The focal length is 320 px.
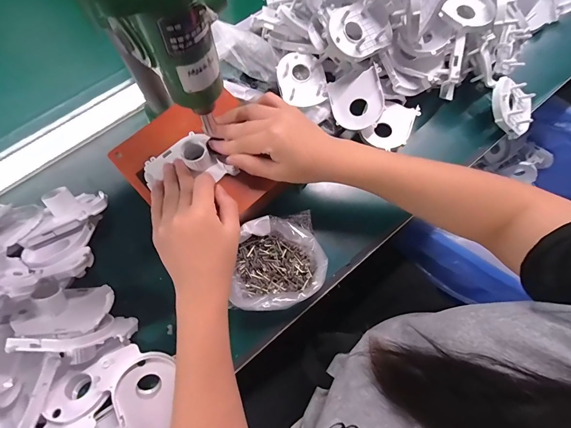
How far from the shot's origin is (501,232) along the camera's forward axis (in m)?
0.333

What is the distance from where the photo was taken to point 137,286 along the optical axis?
15.03 inches

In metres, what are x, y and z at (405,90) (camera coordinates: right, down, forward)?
(0.158, -0.163, 0.419)

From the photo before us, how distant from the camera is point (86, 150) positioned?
16.48 inches

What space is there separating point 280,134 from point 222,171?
8.2 centimetres

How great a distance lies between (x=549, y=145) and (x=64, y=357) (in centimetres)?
93.8

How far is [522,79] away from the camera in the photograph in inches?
20.82

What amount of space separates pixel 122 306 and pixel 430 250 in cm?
52.7

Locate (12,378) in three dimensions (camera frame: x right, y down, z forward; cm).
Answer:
(-26.4, 15.9, 31.2)

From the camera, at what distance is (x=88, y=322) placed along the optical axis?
1.056ft

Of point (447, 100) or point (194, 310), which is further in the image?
point (447, 100)

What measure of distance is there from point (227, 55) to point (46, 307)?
0.380 metres

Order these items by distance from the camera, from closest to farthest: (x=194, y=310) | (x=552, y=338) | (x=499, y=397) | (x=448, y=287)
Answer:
(x=499, y=397), (x=552, y=338), (x=194, y=310), (x=448, y=287)

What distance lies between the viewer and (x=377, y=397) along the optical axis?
0.951 feet

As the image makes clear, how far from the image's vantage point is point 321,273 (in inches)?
14.00

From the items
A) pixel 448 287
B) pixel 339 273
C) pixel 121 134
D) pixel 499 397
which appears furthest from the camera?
pixel 448 287

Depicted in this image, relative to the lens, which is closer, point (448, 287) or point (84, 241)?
point (84, 241)

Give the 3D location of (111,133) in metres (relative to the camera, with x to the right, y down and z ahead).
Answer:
(-0.232, -0.107, 0.428)

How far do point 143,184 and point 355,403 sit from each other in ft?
0.983

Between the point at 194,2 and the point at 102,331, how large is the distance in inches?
11.98

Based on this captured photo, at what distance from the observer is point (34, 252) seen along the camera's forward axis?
340 millimetres

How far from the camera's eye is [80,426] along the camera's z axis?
0.962 feet

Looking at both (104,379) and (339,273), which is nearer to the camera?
(104,379)
